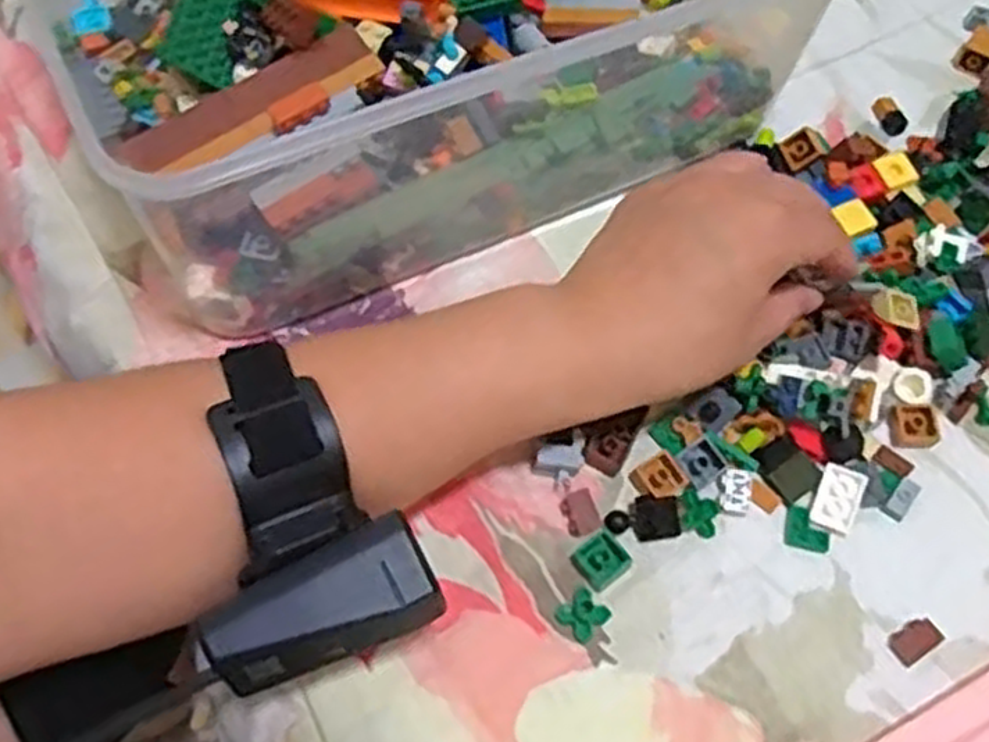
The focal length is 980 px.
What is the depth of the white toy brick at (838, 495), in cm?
38.9
